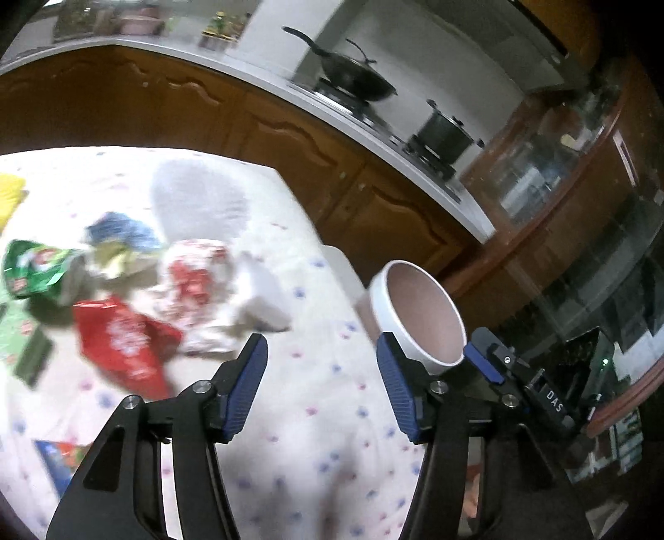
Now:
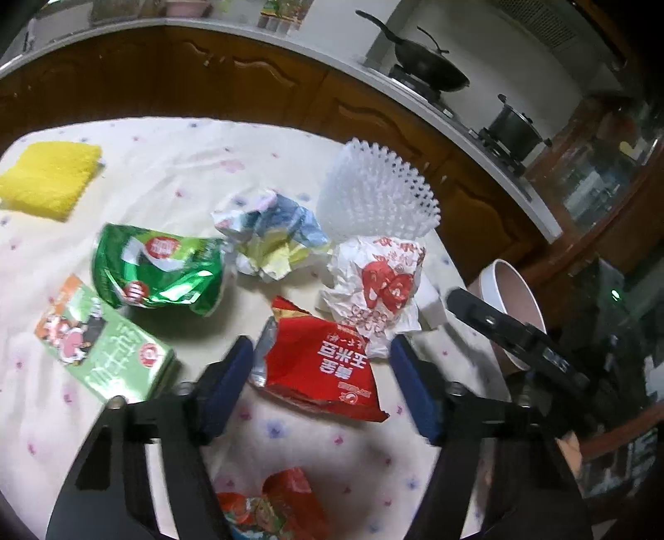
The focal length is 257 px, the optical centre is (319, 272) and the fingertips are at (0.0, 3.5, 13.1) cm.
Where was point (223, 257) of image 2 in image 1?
[70, 261]
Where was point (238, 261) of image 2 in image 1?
[88, 265]
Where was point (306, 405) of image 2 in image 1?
[119, 378]
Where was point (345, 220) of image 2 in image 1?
[173, 228]
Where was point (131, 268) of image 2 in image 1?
[20, 271]
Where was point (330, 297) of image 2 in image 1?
[151, 293]
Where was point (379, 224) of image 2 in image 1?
[196, 229]
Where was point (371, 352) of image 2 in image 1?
[186, 344]
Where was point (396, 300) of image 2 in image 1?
[195, 295]
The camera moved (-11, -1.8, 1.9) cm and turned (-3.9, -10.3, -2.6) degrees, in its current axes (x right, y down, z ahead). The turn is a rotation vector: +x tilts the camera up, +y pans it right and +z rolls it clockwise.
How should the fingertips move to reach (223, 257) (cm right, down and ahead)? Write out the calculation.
Same point in image 1: (70, 261)
Lens distortion: too large to triangulate
Estimated depth ≈ 13.6 cm
Right of the camera ≈ -5.3 cm
Down from the camera ≈ -0.9 cm
From the fingertips = (right, down, depth) − fingertips = (-5.3, -0.9, 13.6) − (0.0, 3.5, 13.1) = (-5.3, -4.4, 0.5) cm
Is that point where the fingertips would close? no
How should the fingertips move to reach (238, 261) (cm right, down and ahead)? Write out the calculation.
Same point in image 1: (88, 265)
Lens distortion: too large to triangulate
Estimated depth ≈ 16.7 cm
Right of the camera ≈ -5.5 cm
Down from the camera ≈ -0.8 cm
From the fingertips = (right, down, depth) − fingertips = (-5.5, -0.8, 16.7) − (0.0, 3.5, 13.1) = (-5.5, -4.3, 3.6) cm
Is that point where the fingertips would close? no
